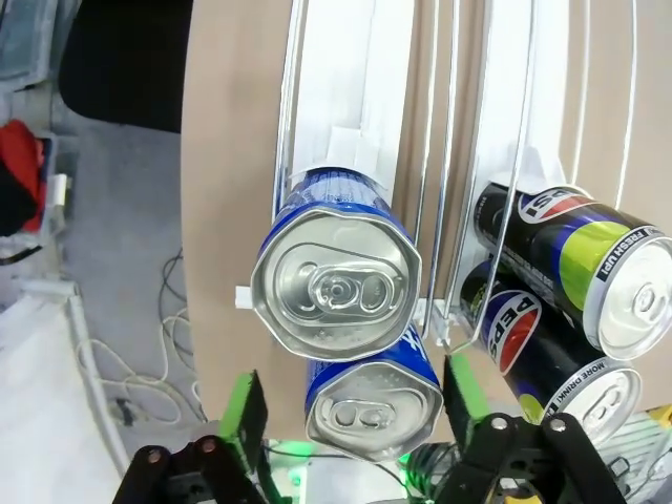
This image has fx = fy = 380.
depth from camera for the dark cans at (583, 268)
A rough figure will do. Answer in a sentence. From the viewpoint of this photo, the dark cans at (583, 268) is 5 in away.
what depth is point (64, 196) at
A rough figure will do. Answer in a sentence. Point (64, 196) has a depth from the camera of 39 in.
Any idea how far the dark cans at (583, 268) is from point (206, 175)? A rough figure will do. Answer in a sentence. Taking depth into account, the dark cans at (583, 268) and point (206, 175) are 9 in apart.
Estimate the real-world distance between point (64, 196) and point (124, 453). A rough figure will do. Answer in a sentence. Taking depth into account, point (64, 196) and point (124, 453) are 48 in apart.
